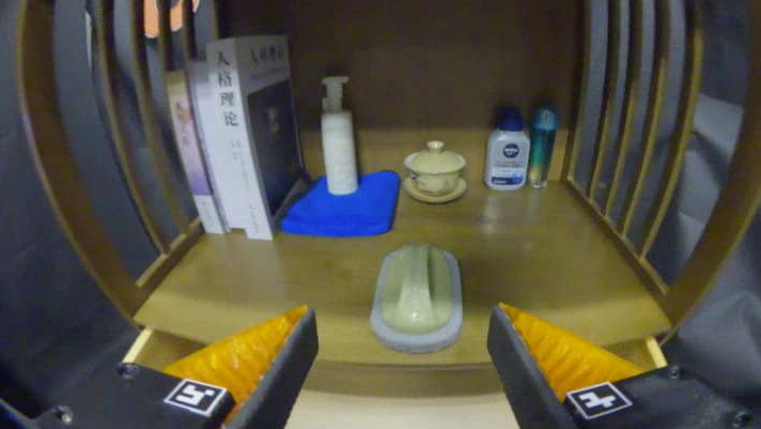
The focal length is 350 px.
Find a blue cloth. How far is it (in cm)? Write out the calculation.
Position in the image: (329, 214)
Opposite edges: (289, 211), (395, 201)
Size in the image = √((395 - 289)² + (211 - 201)²) = 106 px
Real size ≈ 14.5 cm
Depth = focal length × real size / size in the image = 350 × 14.5 / 106 = 47.9 cm
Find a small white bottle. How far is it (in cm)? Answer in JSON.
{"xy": [510, 144], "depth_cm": 49.3}
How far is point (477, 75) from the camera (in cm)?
48.4
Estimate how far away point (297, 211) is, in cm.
43.0
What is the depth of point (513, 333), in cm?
12.1
